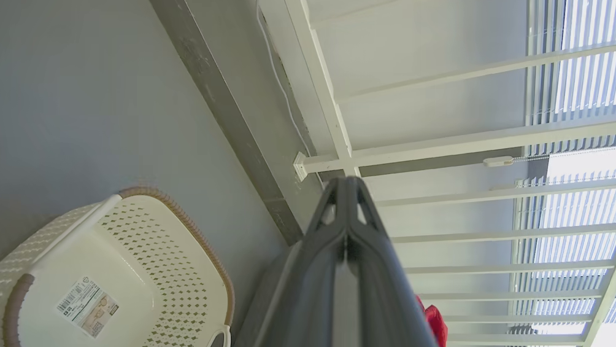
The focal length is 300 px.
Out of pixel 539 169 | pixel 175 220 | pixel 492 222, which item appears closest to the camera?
pixel 175 220

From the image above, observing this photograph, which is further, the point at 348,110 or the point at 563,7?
the point at 348,110

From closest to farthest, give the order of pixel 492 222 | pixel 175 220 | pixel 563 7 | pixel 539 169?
pixel 175 220
pixel 563 7
pixel 539 169
pixel 492 222

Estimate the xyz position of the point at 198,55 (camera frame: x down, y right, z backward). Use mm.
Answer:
(-258, -237, -667)

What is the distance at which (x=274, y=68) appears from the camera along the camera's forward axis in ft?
3.061

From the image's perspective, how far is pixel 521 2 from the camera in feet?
2.407

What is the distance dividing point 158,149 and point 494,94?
0.969m

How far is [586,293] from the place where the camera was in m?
1.026

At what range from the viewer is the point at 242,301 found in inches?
30.24

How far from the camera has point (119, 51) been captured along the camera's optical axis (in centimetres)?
54.8

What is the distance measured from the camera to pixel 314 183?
3.632 feet

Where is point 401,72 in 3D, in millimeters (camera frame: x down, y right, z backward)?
(-333, 309, -953)

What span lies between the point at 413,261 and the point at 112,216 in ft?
3.575

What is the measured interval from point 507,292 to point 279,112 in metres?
1.189

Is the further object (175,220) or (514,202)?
(514,202)

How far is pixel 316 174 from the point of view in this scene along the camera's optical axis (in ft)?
3.717

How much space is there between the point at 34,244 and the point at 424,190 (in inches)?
43.99

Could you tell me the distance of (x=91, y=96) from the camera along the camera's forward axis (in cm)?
49.7

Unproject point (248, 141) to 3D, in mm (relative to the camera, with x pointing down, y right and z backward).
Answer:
(-83, -149, -782)

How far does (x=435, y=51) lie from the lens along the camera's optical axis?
889mm

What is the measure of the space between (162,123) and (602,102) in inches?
42.87

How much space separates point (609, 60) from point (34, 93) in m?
1.167

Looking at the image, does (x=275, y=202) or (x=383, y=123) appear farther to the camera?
(x=383, y=123)
